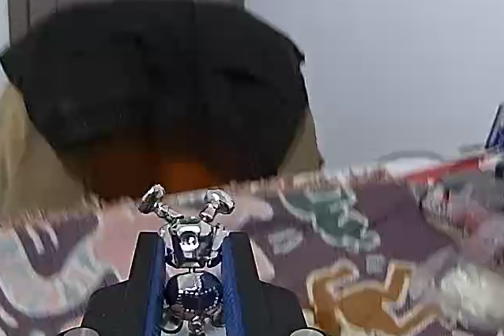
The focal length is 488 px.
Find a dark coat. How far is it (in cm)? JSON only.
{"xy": [162, 85], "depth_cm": 73.3}
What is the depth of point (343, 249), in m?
0.53
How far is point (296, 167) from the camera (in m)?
0.78
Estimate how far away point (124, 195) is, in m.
0.79
